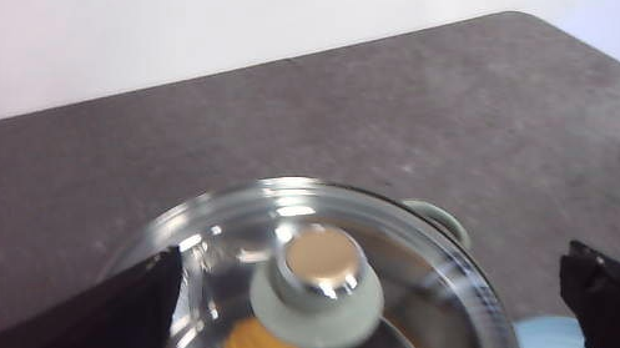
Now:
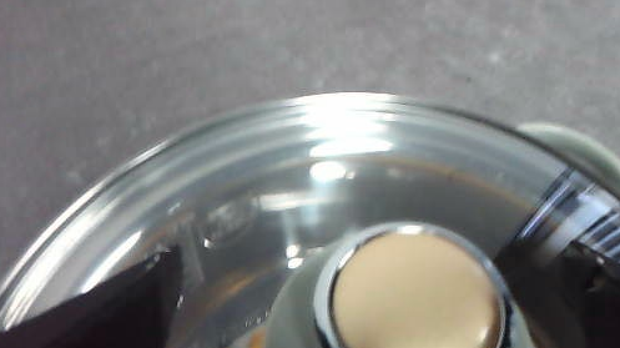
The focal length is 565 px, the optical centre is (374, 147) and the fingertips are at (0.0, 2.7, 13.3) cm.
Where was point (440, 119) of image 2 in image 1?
[353, 195]
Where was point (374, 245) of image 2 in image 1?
[306, 237]
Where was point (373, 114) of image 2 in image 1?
[313, 191]
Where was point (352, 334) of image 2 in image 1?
[296, 269]
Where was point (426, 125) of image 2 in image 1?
[344, 198]
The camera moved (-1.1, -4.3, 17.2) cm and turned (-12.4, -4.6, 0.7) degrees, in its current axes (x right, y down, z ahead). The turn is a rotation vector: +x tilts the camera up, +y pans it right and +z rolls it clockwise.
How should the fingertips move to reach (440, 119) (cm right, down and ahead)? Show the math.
In image 1: (353, 195)
Lens distortion: small
Without the rotation = (353, 195) rotated by (12.4, 4.6, -0.7) degrees = (398, 72)
Parallax in y = 72 − 119 = -47 px
Pixels from centre = 72 − 147 = -75 px
Depth = (focal length × move down − pixels from centre × move ahead) ÷ parallax = (565 × (-4.3) − (-75) × 17.2) ÷ (-47) = (-2429.5 − (-1290)) ÷ (-47) = -1139.5 ÷ (-47) = 24.2 cm
Right of the camera = (x − centre x) × depth ÷ focal length = (440 − 374) × 24.2 ÷ 565 = 2.8 cm
Down from the camera = (y − centre y) × depth ÷ focal length = (119 − 147) × 24.2 ÷ 565 = -1.2 cm
Offset = (right, down, depth) − fingertips = (2.8, -1.2, 24.2) − (0.0, 2.7, 13.3) = (2.8, -3.9, 10.9) cm
Between the fingers? no
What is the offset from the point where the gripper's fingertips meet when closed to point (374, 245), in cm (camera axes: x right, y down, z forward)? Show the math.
In image 1: (306, 237)
Lens distortion: small
Without the rotation = (306, 237) rotated by (12.4, 4.6, -0.7) degrees = (353, 114)
Parallax in y = 114 − 245 = -131 px
Pixels from centre = 114 − 147 = -33 px
Depth = (focal length × move down − pixels from centre × move ahead) ÷ parallax = (565 × (-4.3) − (-33) × 17.2) ÷ (-131) = (-2429.5 − (-567.6)) ÷ (-131) = -1861.9 ÷ (-131) = 14.2 cm
Right of the camera = (x − centre x) × depth ÷ focal length = (374 − 374) × 14.2 ÷ 565 = 0.0 cm
Down from the camera = (y − centre y) × depth ÷ focal length = (245 − 147) × 14.2 ÷ 565 = 2.5 cm
Offset = (right, down, depth) − fingertips = (0.0, 2.5, 14.2) − (0.0, 2.7, 13.3) = (0.0, -0.2, 0.9) cm
Between the fingers? maybe
